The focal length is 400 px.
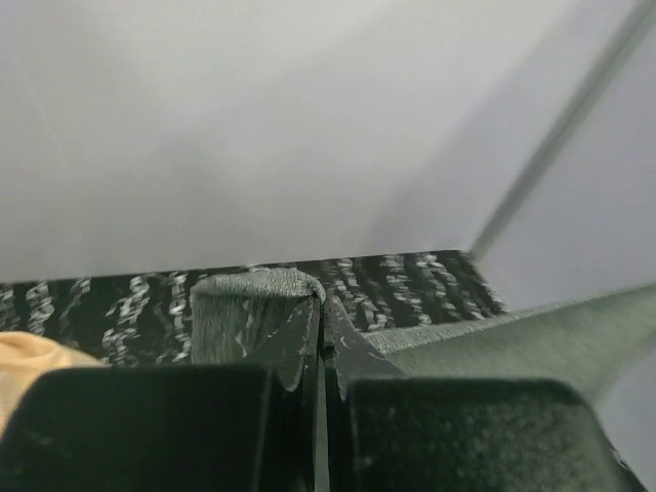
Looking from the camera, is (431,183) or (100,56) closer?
(100,56)

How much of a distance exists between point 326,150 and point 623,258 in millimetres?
636

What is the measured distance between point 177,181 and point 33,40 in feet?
0.851

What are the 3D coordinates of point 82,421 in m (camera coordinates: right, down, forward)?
(-0.019, 0.013, 0.031)

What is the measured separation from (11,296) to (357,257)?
2.259 feet

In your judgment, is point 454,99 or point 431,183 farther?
point 431,183

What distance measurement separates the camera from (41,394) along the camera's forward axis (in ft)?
0.109

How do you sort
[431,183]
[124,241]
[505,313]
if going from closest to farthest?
[124,241]
[431,183]
[505,313]

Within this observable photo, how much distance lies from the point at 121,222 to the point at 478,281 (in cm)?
83.8

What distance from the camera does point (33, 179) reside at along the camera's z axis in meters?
0.576

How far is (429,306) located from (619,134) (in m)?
0.521

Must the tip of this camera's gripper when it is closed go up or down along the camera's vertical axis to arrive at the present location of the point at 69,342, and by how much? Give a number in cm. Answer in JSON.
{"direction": "down", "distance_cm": 13.3}

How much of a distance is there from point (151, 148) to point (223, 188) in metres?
0.141

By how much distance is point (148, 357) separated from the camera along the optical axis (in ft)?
2.191

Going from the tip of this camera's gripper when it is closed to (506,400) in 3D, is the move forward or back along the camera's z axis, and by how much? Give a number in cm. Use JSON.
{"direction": "back", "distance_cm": 11.6}

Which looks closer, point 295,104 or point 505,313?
point 295,104

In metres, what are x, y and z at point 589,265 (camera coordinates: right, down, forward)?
(0.565, 0.035, 0.859)

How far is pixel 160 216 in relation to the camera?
0.705m

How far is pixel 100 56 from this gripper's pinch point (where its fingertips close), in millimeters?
514

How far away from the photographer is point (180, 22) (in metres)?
0.495

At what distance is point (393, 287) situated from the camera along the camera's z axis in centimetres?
94.2

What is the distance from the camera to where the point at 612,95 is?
2.615 feet

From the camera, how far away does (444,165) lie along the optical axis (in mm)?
864

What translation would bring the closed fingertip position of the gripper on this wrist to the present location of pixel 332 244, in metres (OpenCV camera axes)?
(0.009, -0.032, 0.781)

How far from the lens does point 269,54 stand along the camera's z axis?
1.847 feet

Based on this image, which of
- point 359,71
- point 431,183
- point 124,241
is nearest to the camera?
point 359,71

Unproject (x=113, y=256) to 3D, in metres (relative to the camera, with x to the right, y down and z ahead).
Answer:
(-0.399, 0.013, 0.733)
